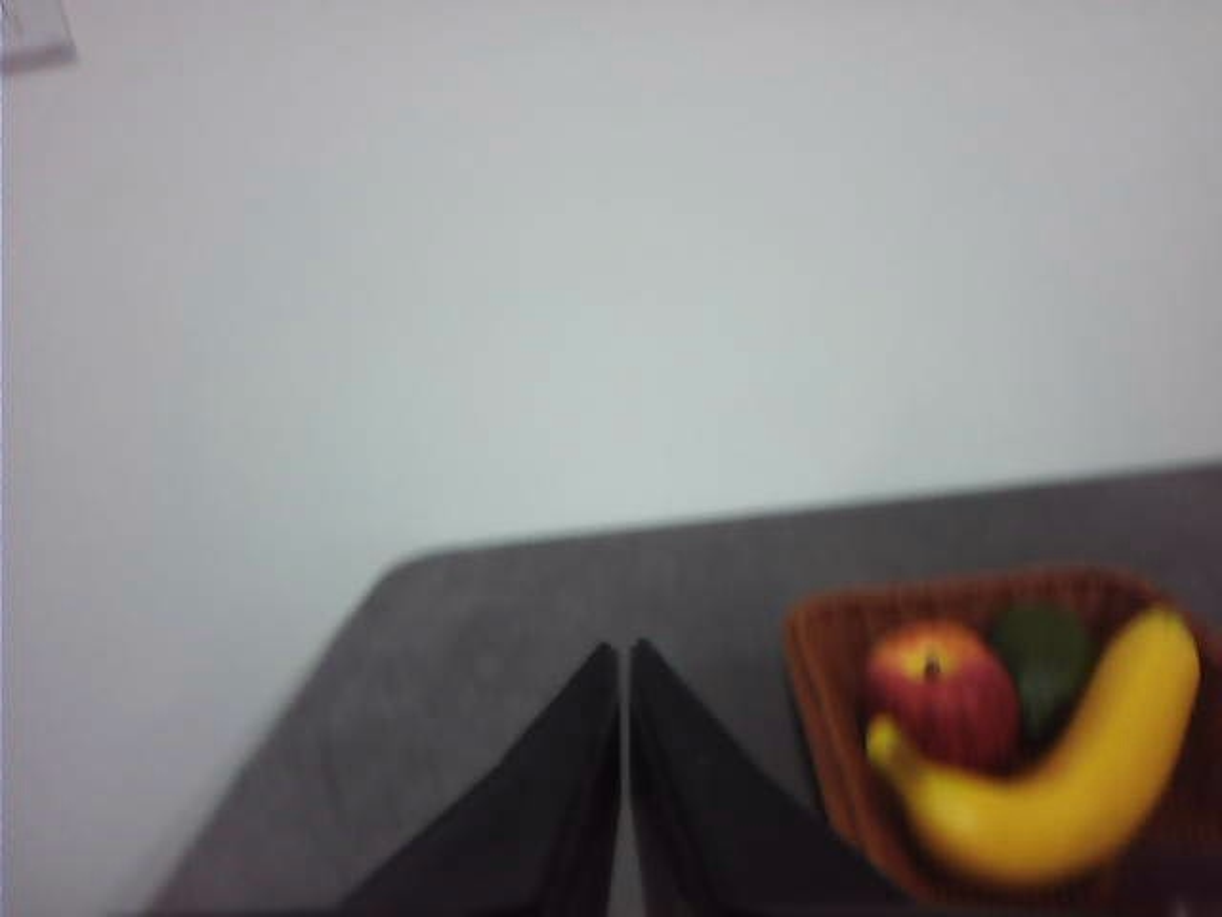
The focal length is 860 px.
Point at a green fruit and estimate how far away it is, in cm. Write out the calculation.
Pixel: (1047, 660)
Endpoints: (1029, 605), (1067, 719)
Apparent size = √((1067 − 1029)² + (719 − 605)²) = 120 px
Real size ≈ 5.9 cm
Depth = focal length × real size / apparent size = 860 × 5.9 / 120 = 42.3 cm
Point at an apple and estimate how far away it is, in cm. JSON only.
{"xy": [940, 690], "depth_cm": 37.6}
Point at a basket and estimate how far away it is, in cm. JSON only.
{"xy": [820, 705], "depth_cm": 39.8}
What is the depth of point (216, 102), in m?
0.652
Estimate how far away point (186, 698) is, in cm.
82.3
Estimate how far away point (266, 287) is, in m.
0.697
